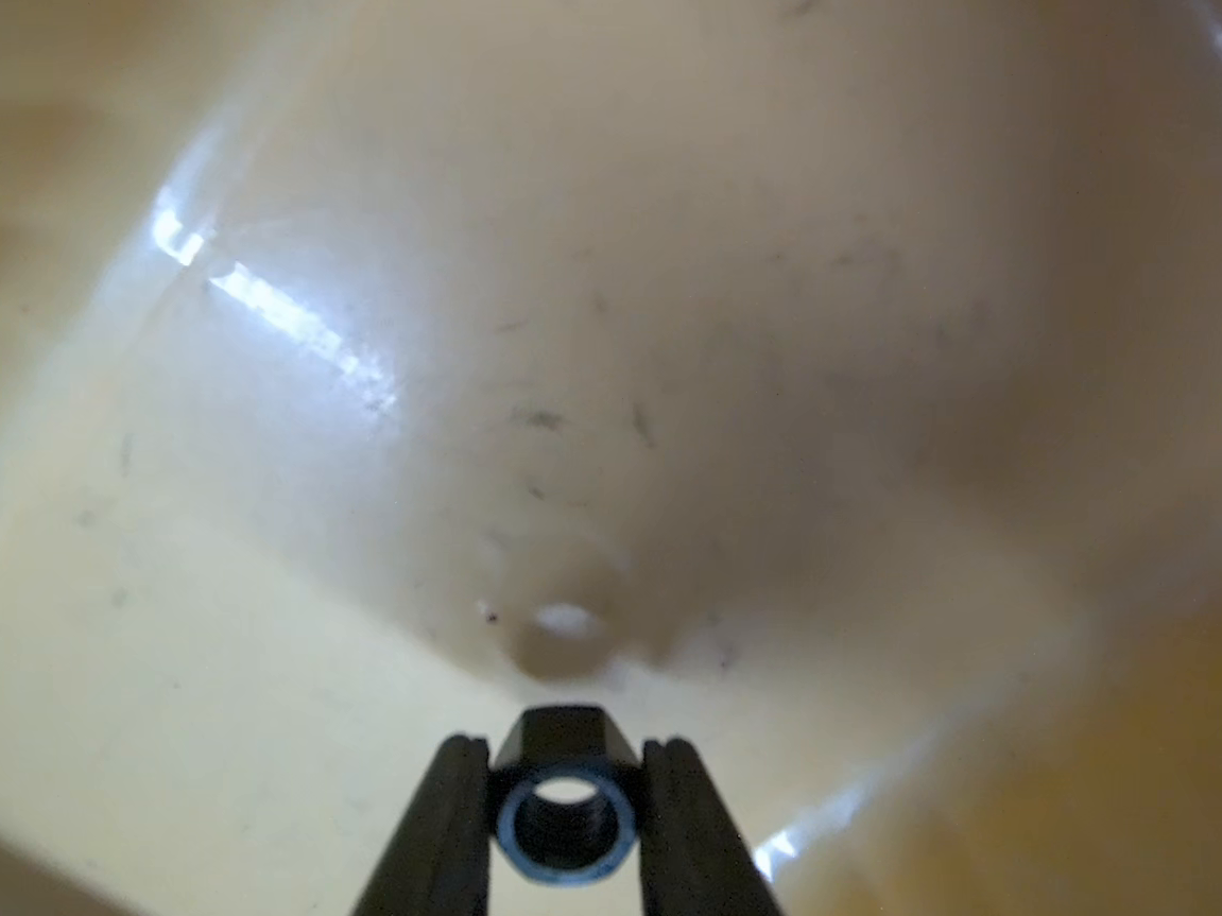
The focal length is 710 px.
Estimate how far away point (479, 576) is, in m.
0.103
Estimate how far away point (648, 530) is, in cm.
10.1
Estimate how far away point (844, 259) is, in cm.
8.7
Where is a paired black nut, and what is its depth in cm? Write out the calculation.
Position in the image: (567, 834)
Endpoints: (492, 795), (637, 795)
Apparent span = 637 - 492 = 145 px
Actual span ≈ 1.7 cm
Depth = focal length * actual span / apparent span = 710 * 1.7 / 145 = 8.3 cm
